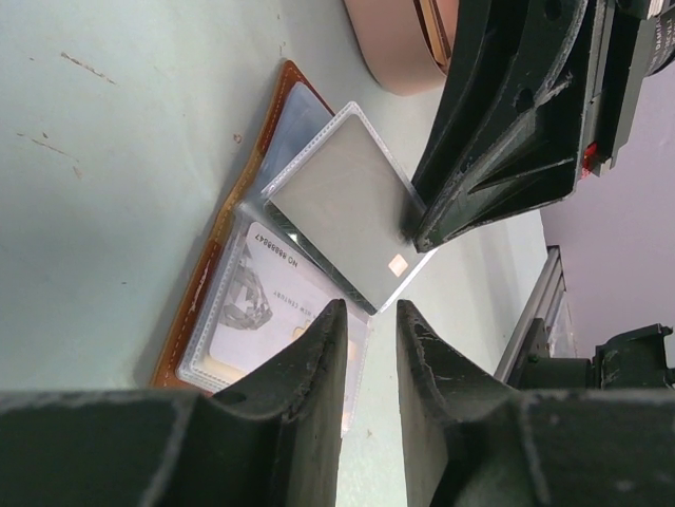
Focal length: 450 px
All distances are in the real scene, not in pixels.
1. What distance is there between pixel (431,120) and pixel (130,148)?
0.248 m
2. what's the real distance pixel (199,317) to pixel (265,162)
0.070 m
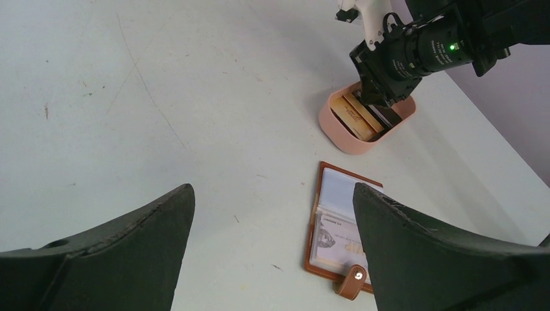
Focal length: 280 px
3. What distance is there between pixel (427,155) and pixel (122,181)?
0.480 m
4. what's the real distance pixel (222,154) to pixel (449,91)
0.563 m
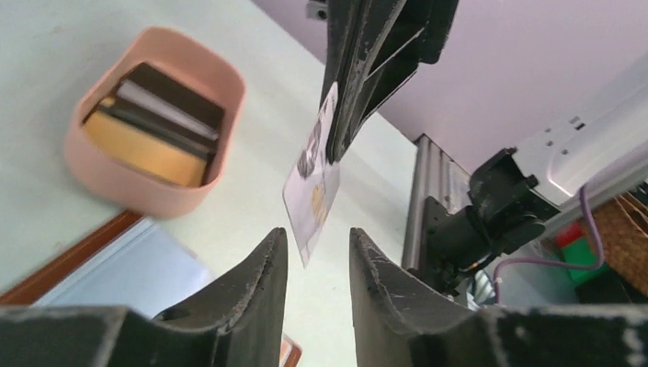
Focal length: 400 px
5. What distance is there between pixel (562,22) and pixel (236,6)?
0.501 m
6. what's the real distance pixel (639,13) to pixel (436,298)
0.719 m
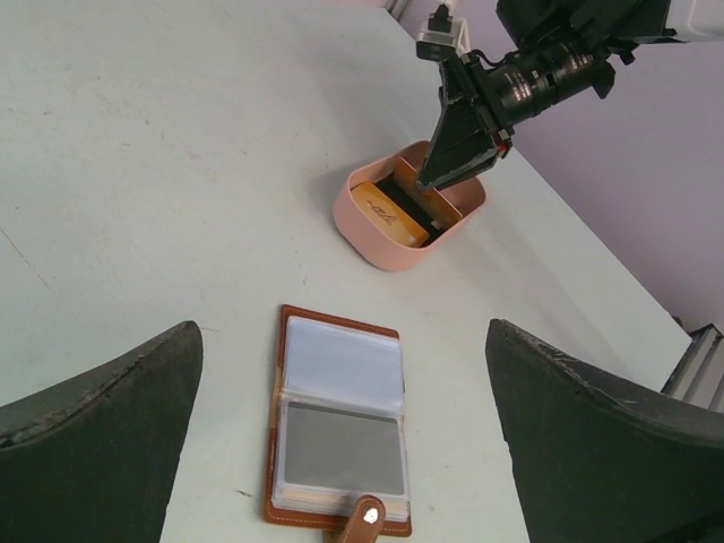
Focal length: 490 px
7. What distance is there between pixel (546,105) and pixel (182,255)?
0.354 m
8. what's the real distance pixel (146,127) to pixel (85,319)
0.199 m
